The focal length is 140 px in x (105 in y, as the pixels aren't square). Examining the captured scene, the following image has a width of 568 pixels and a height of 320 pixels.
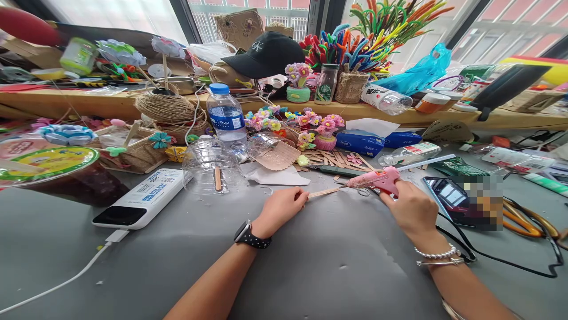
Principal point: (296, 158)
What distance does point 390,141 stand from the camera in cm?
48.1

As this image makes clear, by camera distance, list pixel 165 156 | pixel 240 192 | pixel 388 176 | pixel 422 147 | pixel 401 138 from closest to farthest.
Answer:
1. pixel 388 176
2. pixel 240 192
3. pixel 165 156
4. pixel 422 147
5. pixel 401 138

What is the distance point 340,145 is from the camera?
467 millimetres

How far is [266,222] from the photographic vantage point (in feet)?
0.693

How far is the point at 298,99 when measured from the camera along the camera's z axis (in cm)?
41.2

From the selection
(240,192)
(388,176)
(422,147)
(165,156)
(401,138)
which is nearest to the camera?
(388,176)

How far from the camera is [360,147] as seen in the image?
43.5cm

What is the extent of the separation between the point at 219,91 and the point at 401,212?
41.4 cm

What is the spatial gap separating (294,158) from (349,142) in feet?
0.642

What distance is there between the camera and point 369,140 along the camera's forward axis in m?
0.410

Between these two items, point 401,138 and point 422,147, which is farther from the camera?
point 401,138

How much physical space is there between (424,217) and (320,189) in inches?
7.09

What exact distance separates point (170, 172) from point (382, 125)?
0.548 meters

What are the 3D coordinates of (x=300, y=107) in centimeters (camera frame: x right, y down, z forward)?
(1.3, -20.6, 42.8)

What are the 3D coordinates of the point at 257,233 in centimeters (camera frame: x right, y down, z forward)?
(-5.6, 14.3, 20.0)

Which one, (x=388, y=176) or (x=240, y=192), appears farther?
(x=240, y=192)

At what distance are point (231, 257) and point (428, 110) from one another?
25.60 inches

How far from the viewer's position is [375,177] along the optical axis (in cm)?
27.5

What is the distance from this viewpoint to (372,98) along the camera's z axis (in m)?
0.412

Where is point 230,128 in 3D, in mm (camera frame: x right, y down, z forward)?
(-152, -91, 324)

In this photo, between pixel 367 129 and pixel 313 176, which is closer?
pixel 313 176

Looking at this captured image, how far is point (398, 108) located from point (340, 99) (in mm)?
165

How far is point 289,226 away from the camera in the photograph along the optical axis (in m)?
0.250
